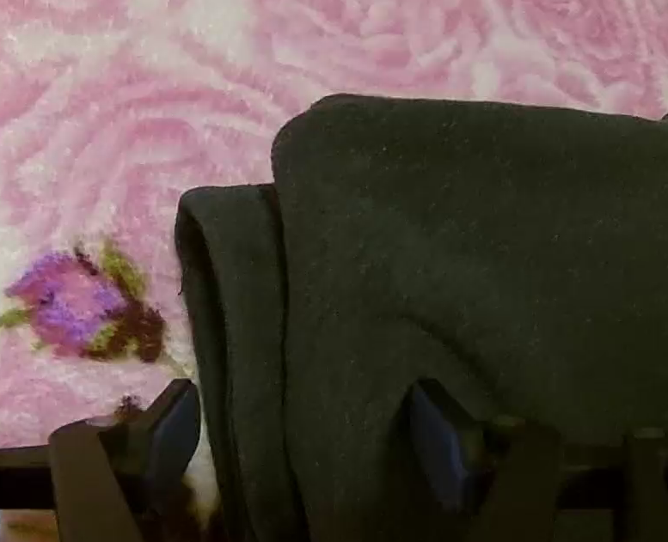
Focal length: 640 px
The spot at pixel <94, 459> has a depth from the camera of 9 cm.
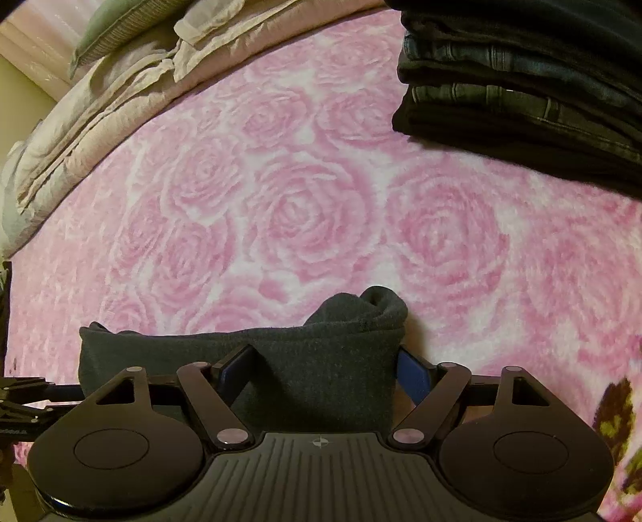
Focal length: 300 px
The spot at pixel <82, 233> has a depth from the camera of 43 cm.
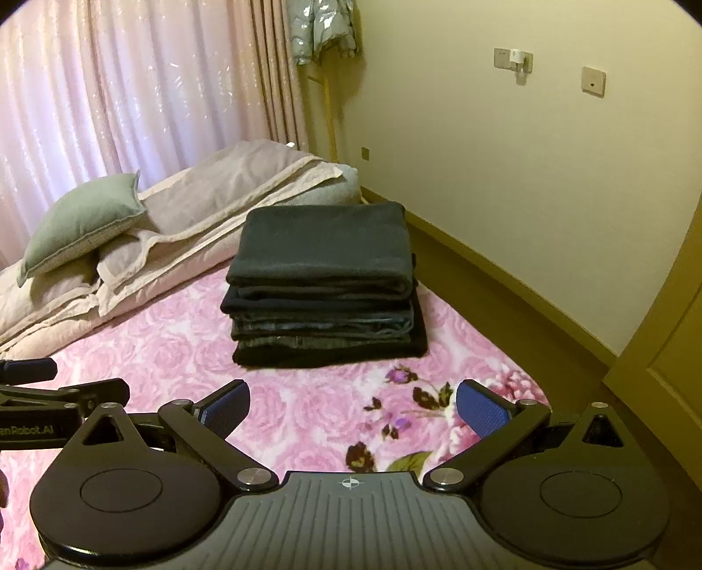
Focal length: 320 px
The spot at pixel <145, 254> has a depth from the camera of 73 cm.
